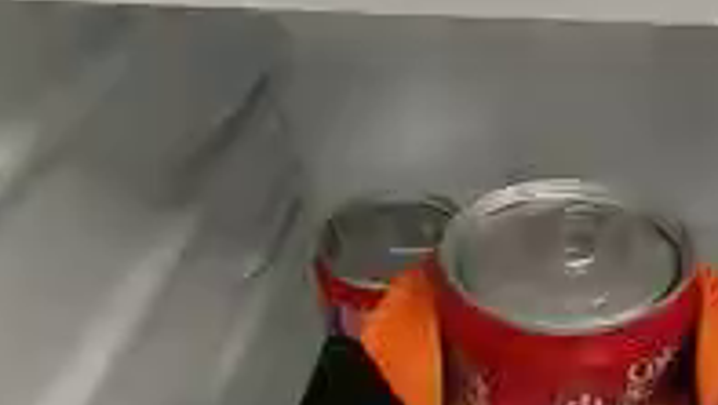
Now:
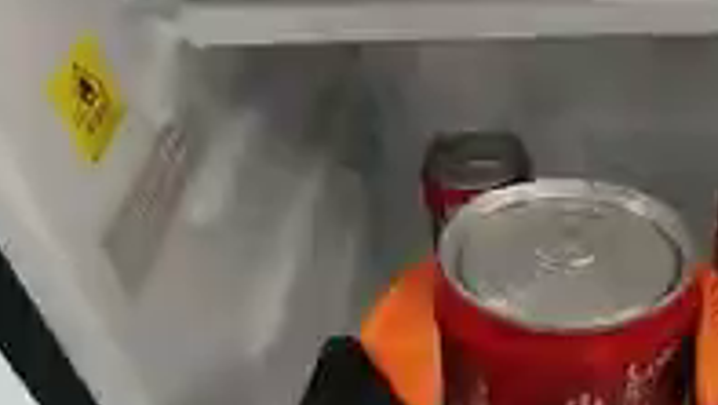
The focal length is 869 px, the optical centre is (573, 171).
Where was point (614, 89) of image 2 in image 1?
[614, 166]
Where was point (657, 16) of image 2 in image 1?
out of view
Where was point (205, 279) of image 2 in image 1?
out of view
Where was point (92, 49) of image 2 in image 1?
out of view
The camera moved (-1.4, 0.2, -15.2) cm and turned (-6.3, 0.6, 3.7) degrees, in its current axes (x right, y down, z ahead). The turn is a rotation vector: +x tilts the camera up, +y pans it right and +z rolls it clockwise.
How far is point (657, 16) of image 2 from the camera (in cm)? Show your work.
Same point in image 1: out of view, so can't triangulate
Estimated depth: about 30.7 cm
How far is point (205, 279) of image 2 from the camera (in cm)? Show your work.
Same point in image 1: out of view, so can't triangulate
Estimated depth: about 34.7 cm
